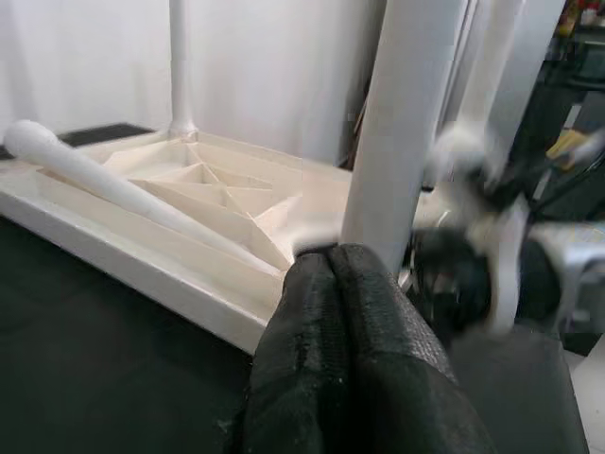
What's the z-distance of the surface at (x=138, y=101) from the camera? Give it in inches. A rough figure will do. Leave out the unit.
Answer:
31
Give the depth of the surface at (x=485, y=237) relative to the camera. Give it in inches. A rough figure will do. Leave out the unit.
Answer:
9
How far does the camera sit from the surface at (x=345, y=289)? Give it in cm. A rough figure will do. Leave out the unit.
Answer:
7
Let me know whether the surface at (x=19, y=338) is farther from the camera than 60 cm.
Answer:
No
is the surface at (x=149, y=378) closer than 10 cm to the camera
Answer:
No
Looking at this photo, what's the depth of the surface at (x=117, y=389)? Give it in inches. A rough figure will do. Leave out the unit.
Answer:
9
